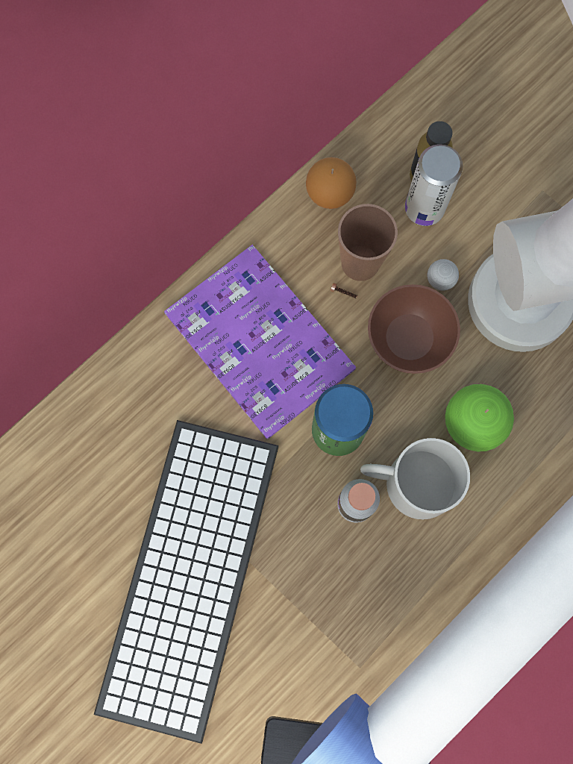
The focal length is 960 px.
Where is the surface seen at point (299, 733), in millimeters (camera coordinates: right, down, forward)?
(12, 321, 874)

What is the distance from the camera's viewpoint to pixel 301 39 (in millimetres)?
2257

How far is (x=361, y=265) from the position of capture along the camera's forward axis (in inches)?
45.54

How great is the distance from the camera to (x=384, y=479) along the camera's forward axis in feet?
3.80

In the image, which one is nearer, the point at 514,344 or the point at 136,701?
the point at 136,701

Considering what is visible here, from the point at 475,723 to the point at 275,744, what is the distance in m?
1.18

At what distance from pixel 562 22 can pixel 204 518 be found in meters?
0.83

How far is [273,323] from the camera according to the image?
1215mm

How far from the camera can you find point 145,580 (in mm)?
1141

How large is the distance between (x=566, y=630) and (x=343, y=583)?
994mm

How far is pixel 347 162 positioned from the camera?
50.17 inches

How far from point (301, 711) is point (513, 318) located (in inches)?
21.16

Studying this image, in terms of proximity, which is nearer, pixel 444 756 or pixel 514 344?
pixel 514 344

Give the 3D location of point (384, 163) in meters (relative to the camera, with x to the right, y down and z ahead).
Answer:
(0.131, -0.290, 1.274)

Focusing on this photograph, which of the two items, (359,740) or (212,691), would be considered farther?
(212,691)

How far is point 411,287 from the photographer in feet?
3.91

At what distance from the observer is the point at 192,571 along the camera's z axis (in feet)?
3.74

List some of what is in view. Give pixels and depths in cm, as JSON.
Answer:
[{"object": "can", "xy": [342, 419], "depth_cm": 107.3}, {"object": "mug", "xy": [424, 478], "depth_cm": 117.7}]
